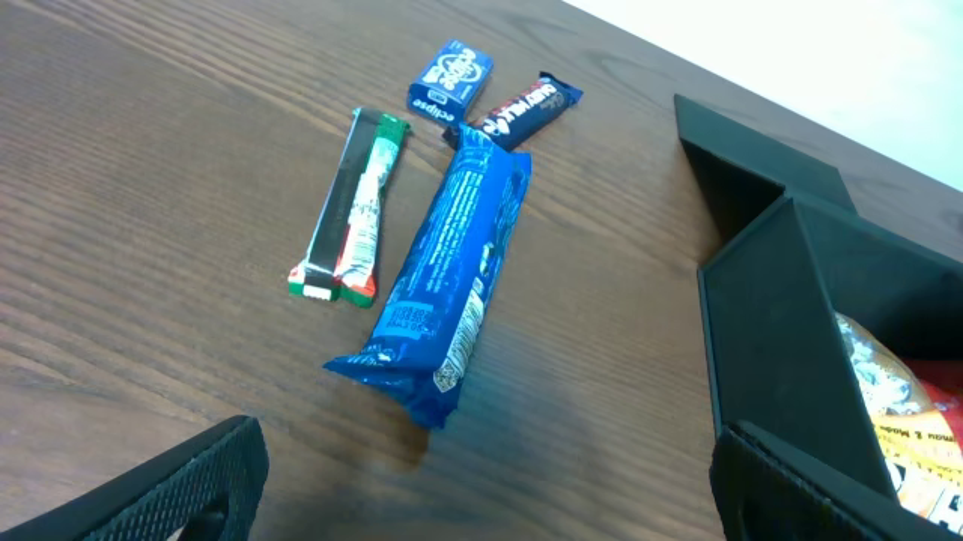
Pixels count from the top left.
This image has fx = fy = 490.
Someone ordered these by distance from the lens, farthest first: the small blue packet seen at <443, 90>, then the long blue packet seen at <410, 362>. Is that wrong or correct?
correct
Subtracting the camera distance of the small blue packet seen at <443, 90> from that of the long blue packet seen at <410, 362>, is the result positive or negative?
negative
